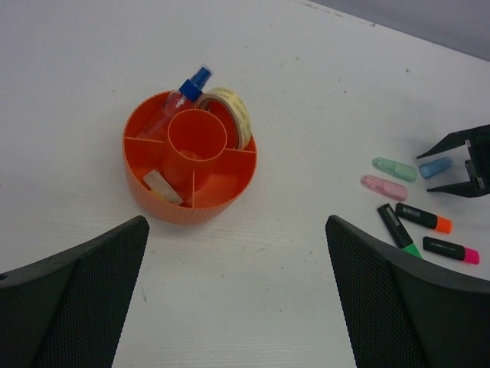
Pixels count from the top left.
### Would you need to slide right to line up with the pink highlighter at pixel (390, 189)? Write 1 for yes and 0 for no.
1

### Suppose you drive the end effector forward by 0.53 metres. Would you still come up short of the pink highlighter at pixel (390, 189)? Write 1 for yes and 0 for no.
0

